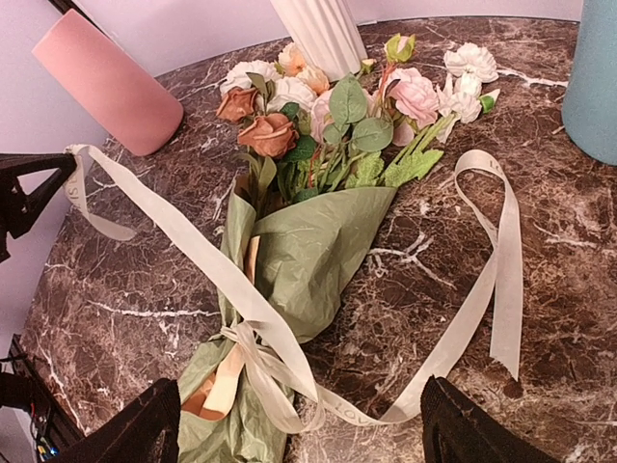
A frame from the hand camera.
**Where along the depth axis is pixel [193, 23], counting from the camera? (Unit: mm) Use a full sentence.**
From the viewpoint of this photo, pixel [193, 23] is 557 millimeters away.

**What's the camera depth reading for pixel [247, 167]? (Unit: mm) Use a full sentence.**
The estimated depth of pixel [247, 167] from the camera is 399 millimeters.

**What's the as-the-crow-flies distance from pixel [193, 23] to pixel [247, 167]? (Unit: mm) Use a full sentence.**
The segment joining pixel [193, 23] and pixel [247, 167] has a length of 407 millimeters.

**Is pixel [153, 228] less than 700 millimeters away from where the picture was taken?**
yes

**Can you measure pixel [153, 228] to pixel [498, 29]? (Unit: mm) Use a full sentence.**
From pixel [153, 228] to pixel [498, 29] it is 550 millimeters.

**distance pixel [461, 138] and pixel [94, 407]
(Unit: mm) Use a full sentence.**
distance from pixel [461, 138] to pixel [94, 407] is roughly 545 millimeters

